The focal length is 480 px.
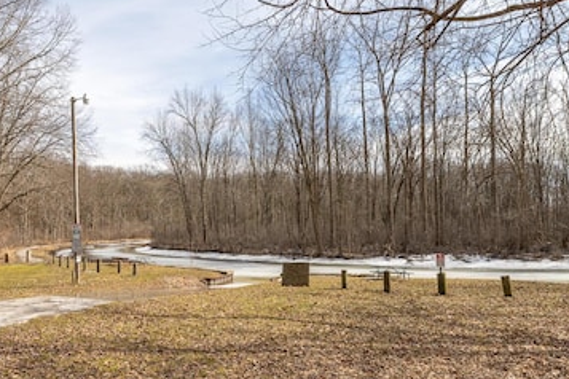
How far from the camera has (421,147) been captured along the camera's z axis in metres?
30.8

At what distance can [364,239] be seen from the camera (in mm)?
33184

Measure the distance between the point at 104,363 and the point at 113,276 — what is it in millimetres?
13174

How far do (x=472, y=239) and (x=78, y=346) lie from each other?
26.8 meters

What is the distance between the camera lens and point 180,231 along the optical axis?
157 ft

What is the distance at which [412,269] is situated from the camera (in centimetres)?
2287

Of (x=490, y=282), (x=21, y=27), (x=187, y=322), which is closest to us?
(x=187, y=322)

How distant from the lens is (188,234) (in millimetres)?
45703

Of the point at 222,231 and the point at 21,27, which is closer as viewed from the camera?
the point at 21,27

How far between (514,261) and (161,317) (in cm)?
2068

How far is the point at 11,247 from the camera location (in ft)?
156

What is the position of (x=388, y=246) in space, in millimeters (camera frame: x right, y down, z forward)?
(6137, 3497, 30491)

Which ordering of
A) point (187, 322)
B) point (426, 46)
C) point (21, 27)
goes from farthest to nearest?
point (21, 27) > point (187, 322) > point (426, 46)

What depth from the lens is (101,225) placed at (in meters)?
71.6

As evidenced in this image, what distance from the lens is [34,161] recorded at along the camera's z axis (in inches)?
1081

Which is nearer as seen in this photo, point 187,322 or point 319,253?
point 187,322

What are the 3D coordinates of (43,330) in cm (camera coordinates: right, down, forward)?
(-425, 249, 801)

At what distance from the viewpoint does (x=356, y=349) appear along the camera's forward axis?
7.02 m

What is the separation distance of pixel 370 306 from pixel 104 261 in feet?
61.7

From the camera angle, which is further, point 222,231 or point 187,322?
point 222,231

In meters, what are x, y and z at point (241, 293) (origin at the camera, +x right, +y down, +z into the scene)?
(-1.23, 2.90, 13.29)

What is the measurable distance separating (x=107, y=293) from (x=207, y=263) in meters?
16.2

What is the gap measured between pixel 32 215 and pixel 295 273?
5513 centimetres
